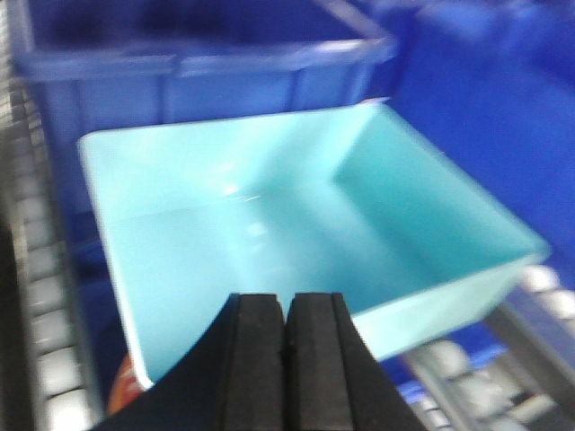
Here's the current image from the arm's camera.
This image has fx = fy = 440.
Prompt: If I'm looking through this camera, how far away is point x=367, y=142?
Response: Point x=367, y=142 sits about 50.8 cm away.

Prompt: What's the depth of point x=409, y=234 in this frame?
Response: Maybe 47.8 cm.

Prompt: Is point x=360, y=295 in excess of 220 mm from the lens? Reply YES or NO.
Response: YES

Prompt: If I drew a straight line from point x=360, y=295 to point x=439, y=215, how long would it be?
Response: Looks like 12.2 cm.

